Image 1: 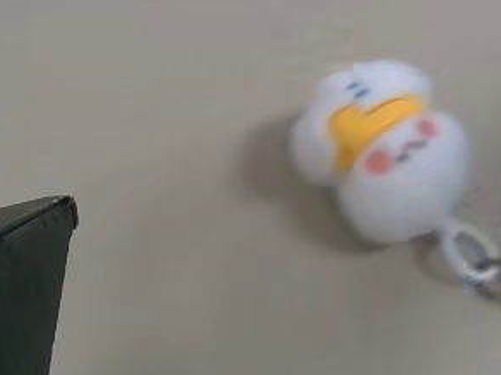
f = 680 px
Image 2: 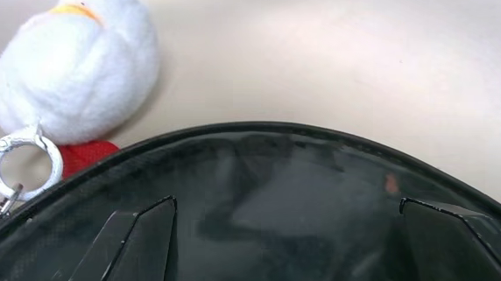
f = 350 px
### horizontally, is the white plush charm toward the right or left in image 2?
left

